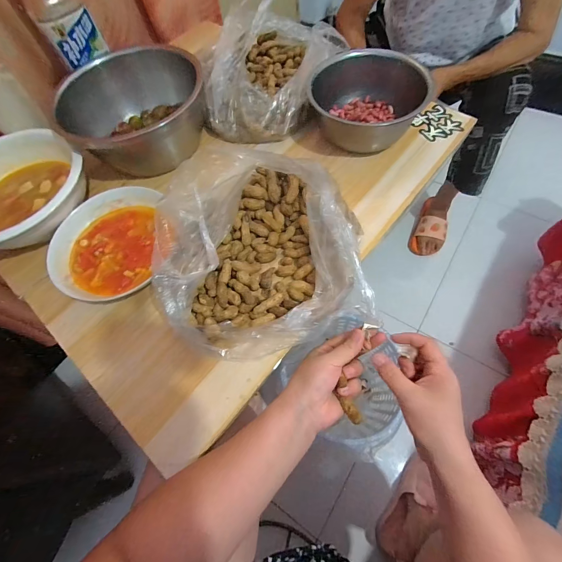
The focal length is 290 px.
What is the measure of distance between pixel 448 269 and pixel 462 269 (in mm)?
40

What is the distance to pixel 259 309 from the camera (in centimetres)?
35.4

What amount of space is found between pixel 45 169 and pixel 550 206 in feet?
4.569

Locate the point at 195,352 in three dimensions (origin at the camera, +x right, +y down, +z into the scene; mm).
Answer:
(-105, 88, 354)

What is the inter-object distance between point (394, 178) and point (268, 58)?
1.271ft

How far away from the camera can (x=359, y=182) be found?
449 mm

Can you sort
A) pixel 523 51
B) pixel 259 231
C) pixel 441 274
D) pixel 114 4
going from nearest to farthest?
1. pixel 259 231
2. pixel 523 51
3. pixel 114 4
4. pixel 441 274

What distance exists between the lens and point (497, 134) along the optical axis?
68.3cm

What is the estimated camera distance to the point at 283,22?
0.561m

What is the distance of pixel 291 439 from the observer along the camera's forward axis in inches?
11.30

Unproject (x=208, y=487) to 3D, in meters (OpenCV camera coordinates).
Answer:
(-0.069, 0.196, 0.271)

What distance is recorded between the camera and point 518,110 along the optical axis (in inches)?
25.29

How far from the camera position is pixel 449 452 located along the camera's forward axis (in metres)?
0.264

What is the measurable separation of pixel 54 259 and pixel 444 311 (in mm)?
958

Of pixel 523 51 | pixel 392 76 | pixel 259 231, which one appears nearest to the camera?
pixel 259 231

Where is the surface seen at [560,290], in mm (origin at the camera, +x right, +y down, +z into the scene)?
(712, 24, 731)

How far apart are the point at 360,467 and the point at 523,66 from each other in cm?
100.2

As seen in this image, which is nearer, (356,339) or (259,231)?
(356,339)

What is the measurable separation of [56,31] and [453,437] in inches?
29.45

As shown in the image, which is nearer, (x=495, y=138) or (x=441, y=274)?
(x=495, y=138)

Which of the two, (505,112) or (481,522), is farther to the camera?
(505,112)

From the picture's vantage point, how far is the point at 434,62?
749mm

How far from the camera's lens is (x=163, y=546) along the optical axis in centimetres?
24.3
